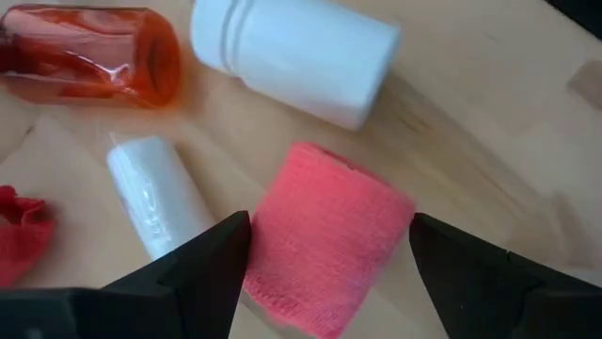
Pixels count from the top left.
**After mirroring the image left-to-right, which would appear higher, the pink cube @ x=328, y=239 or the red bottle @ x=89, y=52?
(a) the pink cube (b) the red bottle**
b

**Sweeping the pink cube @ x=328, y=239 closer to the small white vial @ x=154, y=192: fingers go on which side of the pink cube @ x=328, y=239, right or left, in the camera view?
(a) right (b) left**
a

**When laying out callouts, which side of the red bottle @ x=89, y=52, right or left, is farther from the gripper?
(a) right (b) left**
b

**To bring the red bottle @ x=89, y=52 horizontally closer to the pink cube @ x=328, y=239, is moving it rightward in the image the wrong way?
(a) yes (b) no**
b

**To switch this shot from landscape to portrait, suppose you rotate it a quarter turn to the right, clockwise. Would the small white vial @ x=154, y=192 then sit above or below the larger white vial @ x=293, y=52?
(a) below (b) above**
b

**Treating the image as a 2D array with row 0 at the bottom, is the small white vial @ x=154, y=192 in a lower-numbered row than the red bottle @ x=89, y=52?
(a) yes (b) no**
a

